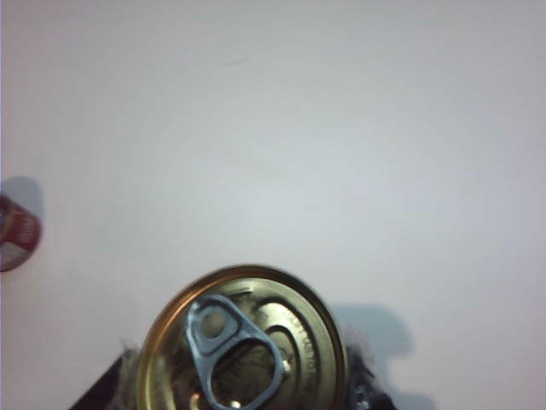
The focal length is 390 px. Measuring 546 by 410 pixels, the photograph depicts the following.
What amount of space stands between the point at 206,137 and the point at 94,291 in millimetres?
153

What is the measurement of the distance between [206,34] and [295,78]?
0.375 ft

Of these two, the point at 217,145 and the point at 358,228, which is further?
the point at 217,145

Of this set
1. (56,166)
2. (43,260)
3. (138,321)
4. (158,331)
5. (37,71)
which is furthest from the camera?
(37,71)

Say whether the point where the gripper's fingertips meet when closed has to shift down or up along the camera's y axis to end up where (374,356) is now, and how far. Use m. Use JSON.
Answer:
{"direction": "down", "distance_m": 0.061}

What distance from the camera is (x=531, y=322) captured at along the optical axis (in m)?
0.249

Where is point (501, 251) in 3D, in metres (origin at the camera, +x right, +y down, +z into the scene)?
(0.155, 0.033, 0.272)

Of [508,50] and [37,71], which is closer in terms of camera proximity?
[508,50]

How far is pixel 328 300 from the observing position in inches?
10.56

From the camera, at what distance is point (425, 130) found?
0.324 meters

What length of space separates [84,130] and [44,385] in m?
0.215

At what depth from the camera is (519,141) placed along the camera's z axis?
31.0 centimetres

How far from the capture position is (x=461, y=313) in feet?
0.839

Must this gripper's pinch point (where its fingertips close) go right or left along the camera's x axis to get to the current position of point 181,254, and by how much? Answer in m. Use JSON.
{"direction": "left", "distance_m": 0.064}

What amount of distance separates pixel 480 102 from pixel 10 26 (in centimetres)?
50.6

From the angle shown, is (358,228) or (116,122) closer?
(358,228)

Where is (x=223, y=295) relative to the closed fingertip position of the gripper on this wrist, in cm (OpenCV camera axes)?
(-0.5, -1.3, 0.7)

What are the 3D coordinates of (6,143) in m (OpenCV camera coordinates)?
(-0.253, -0.057, 0.363)

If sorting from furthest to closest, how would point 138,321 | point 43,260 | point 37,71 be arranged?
point 37,71, point 43,260, point 138,321

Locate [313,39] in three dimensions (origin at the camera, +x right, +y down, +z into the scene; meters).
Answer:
(0.035, -0.162, 0.384)

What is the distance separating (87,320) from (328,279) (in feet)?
0.573

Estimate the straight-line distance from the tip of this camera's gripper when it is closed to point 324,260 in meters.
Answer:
0.191

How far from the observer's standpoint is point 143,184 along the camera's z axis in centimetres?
32.7

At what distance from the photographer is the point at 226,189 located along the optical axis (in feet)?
1.039

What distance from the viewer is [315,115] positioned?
0.342m

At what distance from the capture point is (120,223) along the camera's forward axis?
1.024 feet

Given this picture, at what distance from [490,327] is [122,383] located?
0.789 feet
